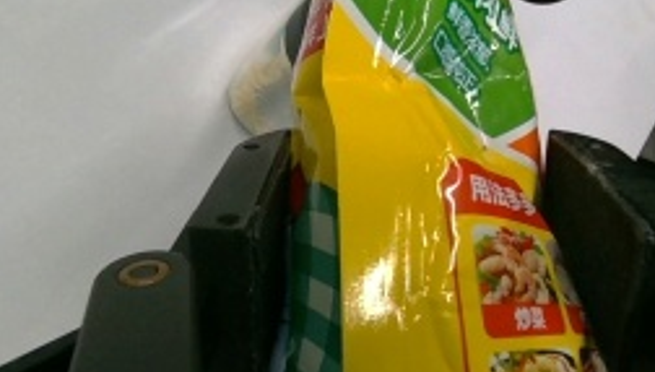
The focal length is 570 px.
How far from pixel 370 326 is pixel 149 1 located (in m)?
0.216

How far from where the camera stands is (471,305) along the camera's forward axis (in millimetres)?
74

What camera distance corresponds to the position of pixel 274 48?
0.259 m

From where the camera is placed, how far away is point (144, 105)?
238 millimetres

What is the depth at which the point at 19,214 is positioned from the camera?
21.1cm

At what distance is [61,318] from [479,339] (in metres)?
0.182

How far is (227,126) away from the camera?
0.253 metres

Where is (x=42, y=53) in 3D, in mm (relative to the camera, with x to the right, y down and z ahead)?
(-110, -51, 223)

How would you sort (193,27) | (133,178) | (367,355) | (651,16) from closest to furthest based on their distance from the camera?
(367,355)
(133,178)
(193,27)
(651,16)

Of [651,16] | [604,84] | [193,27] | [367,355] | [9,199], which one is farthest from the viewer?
[651,16]

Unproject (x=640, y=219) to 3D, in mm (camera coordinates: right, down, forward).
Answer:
(42, 5, 72)

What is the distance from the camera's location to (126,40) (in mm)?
239

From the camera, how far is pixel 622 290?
0.075 meters

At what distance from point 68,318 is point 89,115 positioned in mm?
77

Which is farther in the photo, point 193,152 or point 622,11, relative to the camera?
point 622,11

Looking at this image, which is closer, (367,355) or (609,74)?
(367,355)

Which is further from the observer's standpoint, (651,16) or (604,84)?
(651,16)

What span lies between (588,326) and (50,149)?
201 mm

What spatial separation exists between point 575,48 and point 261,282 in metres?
0.365

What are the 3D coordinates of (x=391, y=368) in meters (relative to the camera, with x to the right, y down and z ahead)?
(0.008, 0.023, 0.071)

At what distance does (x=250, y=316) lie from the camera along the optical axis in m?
0.079

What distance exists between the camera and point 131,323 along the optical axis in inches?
2.54

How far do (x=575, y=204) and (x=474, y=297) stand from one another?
0.026 metres
